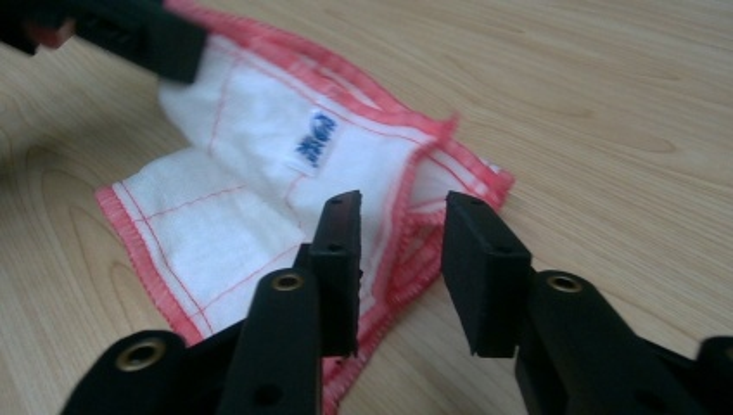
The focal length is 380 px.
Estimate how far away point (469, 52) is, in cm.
25.3
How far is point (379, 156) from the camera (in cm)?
12.7
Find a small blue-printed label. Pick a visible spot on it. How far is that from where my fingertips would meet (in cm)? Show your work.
Where the fingertips would meet: at (395, 229), depth ≈ 11.2 cm
Small blue-printed label: at (313, 142), depth ≈ 14.5 cm
Ahead = object depth − fingertip depth = 14.5 − 11.2 = 3.3 cm
Right of the fingertips ≈ -2.9 cm
Down from the fingertips ≈ -3.1 cm
Straight-line distance = √(ahead² + right² + down²) = √(3.3² + (-2.9)² + (-3.1)²) = 5.4 cm
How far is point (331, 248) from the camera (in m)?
0.076
